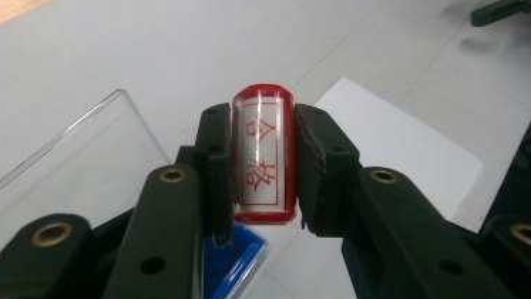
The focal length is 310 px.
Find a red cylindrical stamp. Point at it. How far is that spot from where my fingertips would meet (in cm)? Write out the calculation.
Where the fingertips would meet: pixel (254, 146), depth ~ 10.8 cm
Red cylindrical stamp: pixel (262, 108), depth ~ 10.6 cm
Forward = object depth - fingertip depth = 10.6 - 10.8 = -0.2 cm
Right of the fingertips ~ 0.3 cm
Down from the fingertips ~ -1.3 cm
Distance = sqrt(forward**2 + right**2 + down**2) = sqrt((-0.2)**2 + 0.3**2 + (-1.3)**2) = 1.3 cm
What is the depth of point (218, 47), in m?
0.340
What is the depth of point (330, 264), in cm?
22.9
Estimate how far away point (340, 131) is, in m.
0.094
